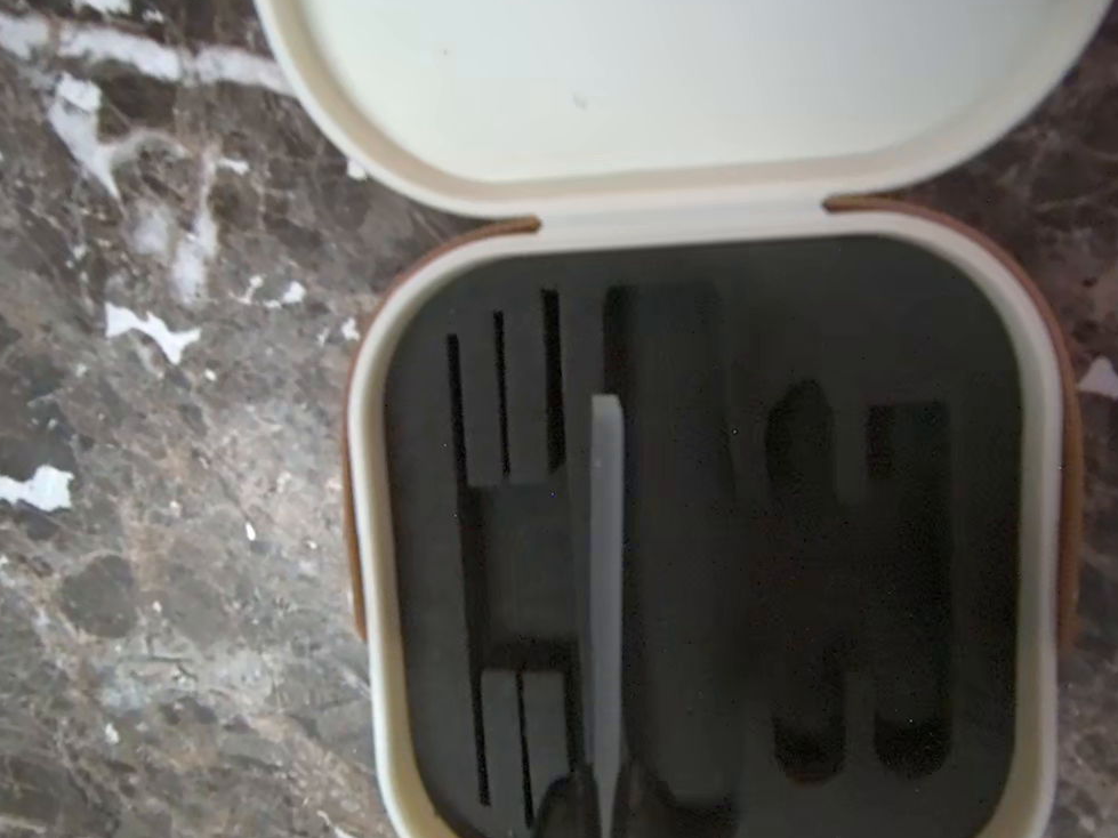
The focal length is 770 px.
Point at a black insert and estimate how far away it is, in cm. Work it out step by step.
Position in the image: (812, 377)
Edge pixels: (398, 577), (1016, 554)
Size in pixels = √((1016 - 398)² + (577 - 554)²) = 618 px
True size ≈ 9.7 cm
Depth = focal length × true size / size in pixels = 770 × 9.7 / 618 = 12.1 cm
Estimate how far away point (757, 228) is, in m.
0.11
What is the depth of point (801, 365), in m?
0.12
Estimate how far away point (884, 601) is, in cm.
12.2
